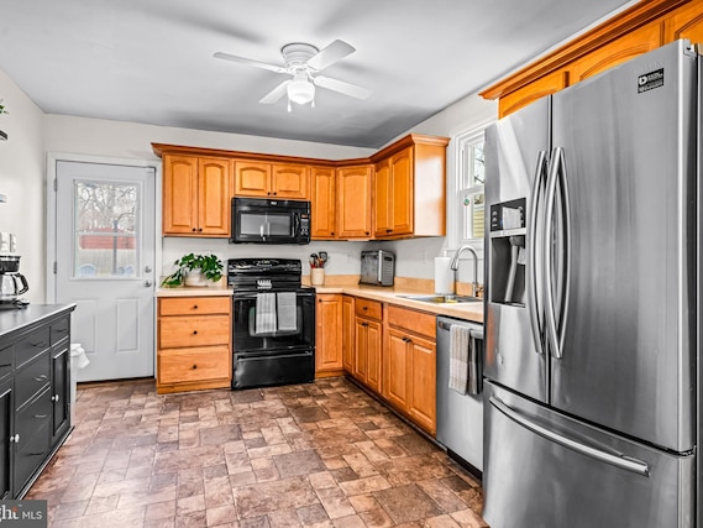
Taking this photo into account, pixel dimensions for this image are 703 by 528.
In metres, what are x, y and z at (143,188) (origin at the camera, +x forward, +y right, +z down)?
(4.55, -2.00, -0.73)

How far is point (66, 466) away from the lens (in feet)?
8.59

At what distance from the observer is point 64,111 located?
4.22 meters

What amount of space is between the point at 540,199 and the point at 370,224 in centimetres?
311

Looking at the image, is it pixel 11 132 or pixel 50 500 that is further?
pixel 11 132

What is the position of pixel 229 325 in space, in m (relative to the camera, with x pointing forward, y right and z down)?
(4.16, -1.08, 0.55)

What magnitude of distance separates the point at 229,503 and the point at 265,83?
2.76 m

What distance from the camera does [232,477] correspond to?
2.51 meters

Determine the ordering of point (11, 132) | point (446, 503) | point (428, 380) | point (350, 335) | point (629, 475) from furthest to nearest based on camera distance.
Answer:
point (350, 335), point (11, 132), point (428, 380), point (446, 503), point (629, 475)

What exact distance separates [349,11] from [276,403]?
2.84m

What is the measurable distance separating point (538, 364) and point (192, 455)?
6.86 ft

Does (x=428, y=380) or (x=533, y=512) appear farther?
(x=428, y=380)

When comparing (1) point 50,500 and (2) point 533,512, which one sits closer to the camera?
(2) point 533,512

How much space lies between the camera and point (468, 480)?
2485 millimetres

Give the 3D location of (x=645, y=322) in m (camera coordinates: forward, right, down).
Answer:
(1.37, 0.86, 0.17)

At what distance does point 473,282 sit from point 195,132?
3107 mm

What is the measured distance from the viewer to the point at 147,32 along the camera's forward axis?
8.90 ft

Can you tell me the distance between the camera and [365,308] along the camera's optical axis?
4.01m

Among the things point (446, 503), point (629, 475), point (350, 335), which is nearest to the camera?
point (629, 475)

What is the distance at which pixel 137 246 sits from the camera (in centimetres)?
453

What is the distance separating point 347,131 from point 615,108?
3.52 metres

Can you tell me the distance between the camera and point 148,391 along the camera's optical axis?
417cm

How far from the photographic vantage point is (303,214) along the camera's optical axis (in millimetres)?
4678
